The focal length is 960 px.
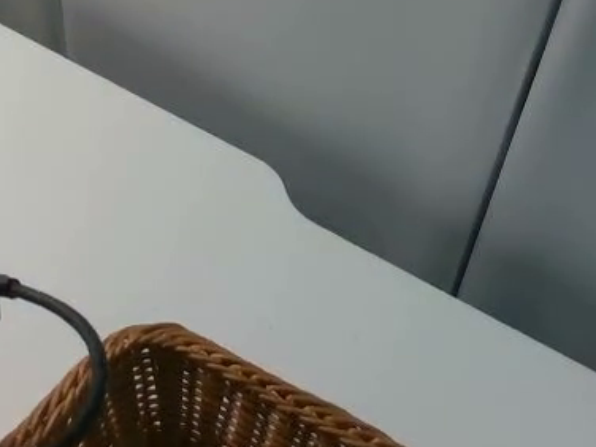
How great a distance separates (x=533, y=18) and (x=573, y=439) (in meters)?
0.24

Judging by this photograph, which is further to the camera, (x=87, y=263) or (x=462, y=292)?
(x=462, y=292)

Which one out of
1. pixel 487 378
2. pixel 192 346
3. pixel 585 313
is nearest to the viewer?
pixel 192 346

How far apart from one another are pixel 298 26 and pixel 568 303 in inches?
10.53

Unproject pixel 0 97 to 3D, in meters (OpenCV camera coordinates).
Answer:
(-0.217, -0.092, 0.711)

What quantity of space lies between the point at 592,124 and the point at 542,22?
0.07 metres

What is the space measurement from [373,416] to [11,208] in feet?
0.90

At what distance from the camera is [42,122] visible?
0.70 metres

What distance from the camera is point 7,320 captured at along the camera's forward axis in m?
0.57

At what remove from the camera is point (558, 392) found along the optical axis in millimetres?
584

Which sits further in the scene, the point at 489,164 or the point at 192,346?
the point at 489,164

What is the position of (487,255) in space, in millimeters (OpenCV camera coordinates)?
(135, 23, 694)

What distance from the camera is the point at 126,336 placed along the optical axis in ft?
1.60

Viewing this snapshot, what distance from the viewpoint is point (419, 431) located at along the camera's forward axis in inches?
21.70

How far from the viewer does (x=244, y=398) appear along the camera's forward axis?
483 millimetres

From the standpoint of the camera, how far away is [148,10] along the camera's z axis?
2.503 feet

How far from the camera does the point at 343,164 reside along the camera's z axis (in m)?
0.73

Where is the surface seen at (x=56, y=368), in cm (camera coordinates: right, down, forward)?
(-13.9, 8.3, 54.8)

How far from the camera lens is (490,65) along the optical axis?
609 millimetres

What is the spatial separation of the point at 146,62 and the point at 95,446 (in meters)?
0.40

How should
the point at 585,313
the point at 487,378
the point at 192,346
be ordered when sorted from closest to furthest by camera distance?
1. the point at 192,346
2. the point at 487,378
3. the point at 585,313

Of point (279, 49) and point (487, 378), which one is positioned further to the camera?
point (279, 49)

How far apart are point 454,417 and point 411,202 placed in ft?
0.65
